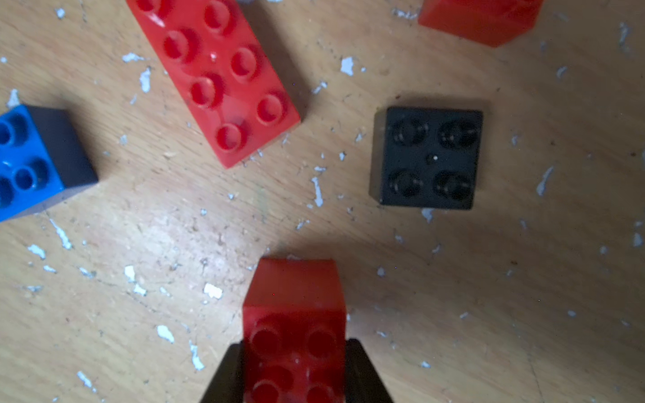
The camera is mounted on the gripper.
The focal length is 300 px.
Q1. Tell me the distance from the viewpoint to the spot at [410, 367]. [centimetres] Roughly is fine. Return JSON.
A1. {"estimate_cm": 14}

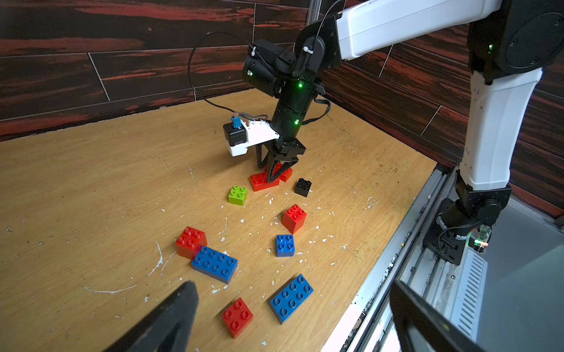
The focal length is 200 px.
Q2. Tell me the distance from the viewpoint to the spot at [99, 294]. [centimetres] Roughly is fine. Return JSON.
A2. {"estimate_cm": 27}

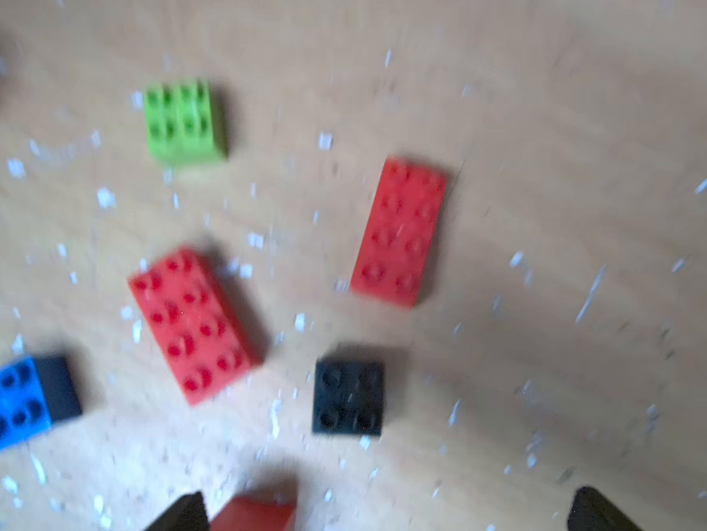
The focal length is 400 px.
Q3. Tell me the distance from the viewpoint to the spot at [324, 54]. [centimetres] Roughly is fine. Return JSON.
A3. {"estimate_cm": 22}

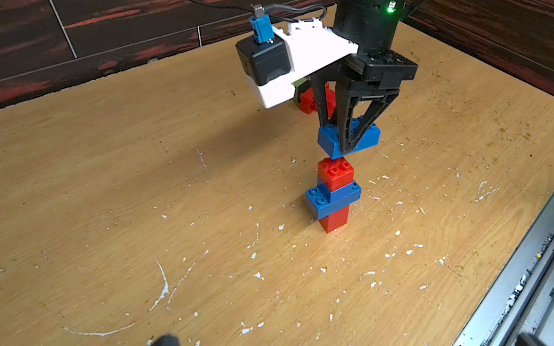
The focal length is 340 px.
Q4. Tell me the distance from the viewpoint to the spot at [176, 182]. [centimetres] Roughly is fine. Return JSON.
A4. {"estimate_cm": 50}

